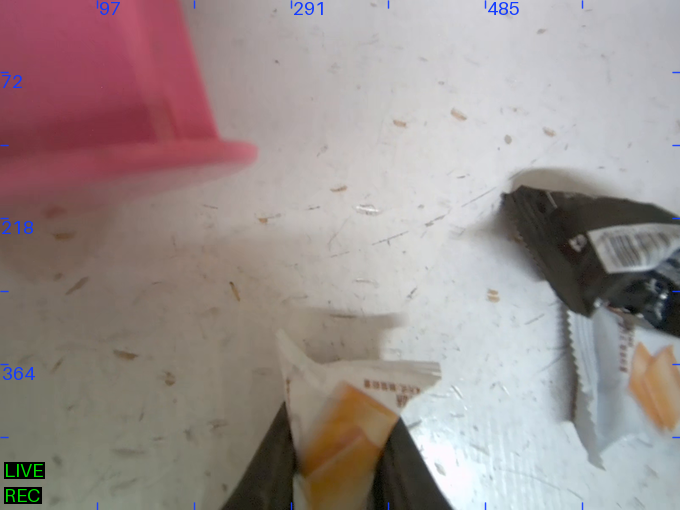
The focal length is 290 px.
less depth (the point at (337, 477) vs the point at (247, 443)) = the point at (337, 477)
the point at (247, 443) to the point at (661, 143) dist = 21.2 cm
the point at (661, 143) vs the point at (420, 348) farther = the point at (661, 143)
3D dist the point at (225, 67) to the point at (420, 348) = 11.8 cm
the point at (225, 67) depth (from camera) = 10.0 cm
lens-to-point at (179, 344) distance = 9.3 cm
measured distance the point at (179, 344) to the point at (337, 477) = 6.1 cm
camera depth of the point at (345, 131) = 10.6 cm
